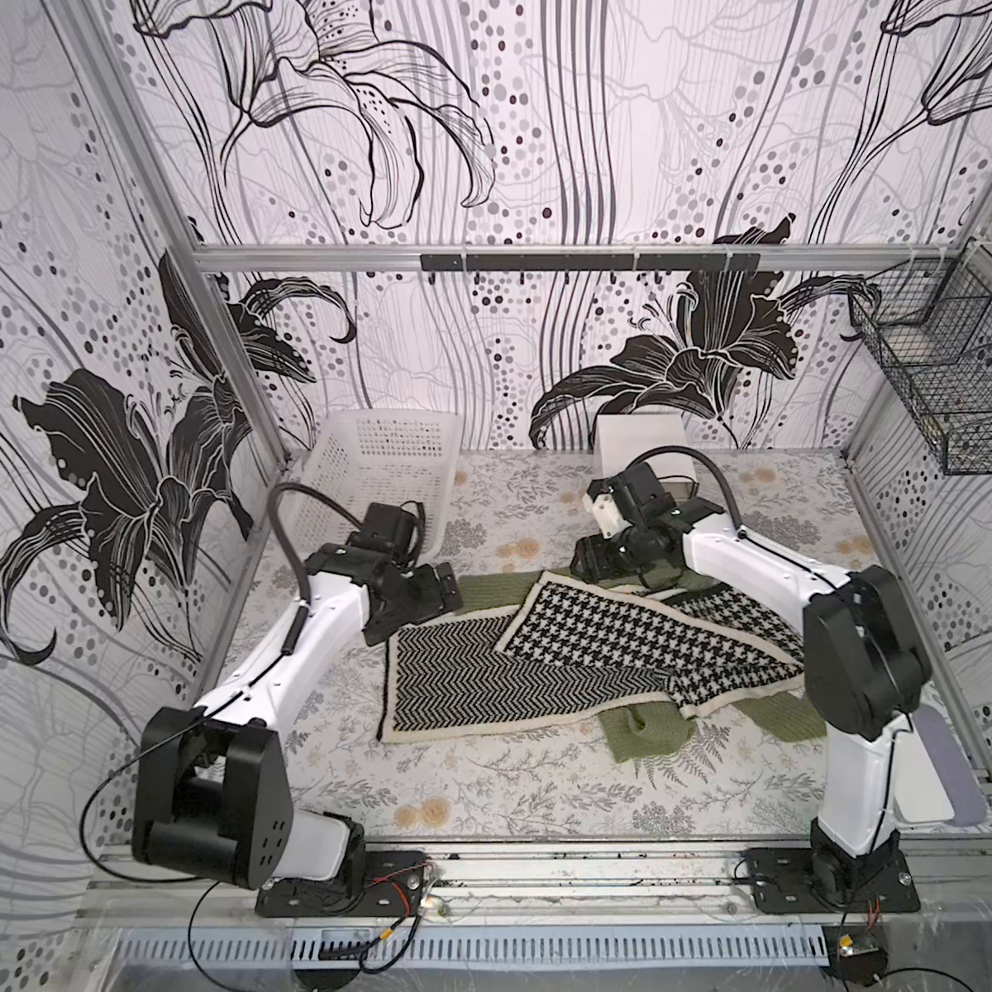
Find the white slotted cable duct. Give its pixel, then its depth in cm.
(732, 945), 71.0 cm
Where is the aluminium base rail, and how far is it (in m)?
(943, 875), 0.764 m
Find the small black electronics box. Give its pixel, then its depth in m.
(859, 953), 0.723 m
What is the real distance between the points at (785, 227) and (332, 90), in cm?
67.1
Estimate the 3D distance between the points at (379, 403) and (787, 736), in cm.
90.4
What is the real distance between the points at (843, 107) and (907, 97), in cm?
7.9
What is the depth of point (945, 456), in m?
0.760
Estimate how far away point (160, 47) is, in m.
0.739
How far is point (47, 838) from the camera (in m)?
0.700
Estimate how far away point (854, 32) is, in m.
0.739
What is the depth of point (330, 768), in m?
0.852
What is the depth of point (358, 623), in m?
0.587
